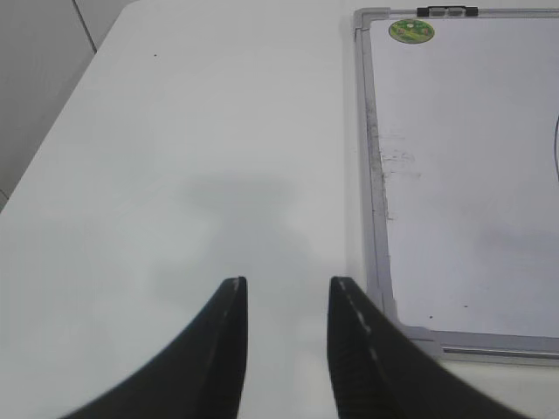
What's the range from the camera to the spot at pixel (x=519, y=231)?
~35.1 cm
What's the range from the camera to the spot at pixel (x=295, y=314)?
~32.5 cm
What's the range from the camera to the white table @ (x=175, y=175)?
~42.7 cm
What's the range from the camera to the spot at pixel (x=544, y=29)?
~53.0 cm
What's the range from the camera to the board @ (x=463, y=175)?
~39.3 cm
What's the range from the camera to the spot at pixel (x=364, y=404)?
~7.8 cm
